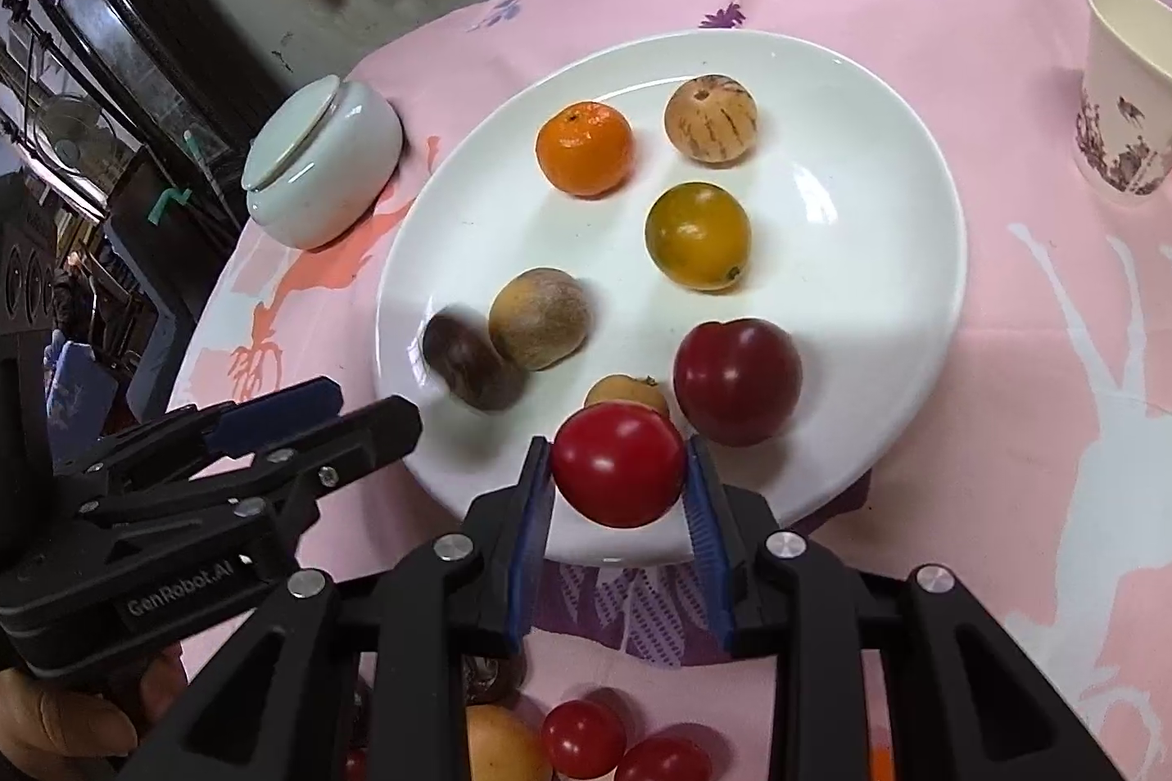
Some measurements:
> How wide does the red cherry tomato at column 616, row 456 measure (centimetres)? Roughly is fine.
3 centimeters, roughly.
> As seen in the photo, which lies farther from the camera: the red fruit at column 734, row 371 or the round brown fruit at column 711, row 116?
The round brown fruit is deeper.
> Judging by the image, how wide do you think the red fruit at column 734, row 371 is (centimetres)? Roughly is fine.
My estimate is 4 centimeters.
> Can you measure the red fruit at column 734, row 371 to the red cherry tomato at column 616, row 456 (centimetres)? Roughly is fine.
Best guess: 5 centimeters.
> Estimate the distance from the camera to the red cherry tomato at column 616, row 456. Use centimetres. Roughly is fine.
Close to 11 centimeters.
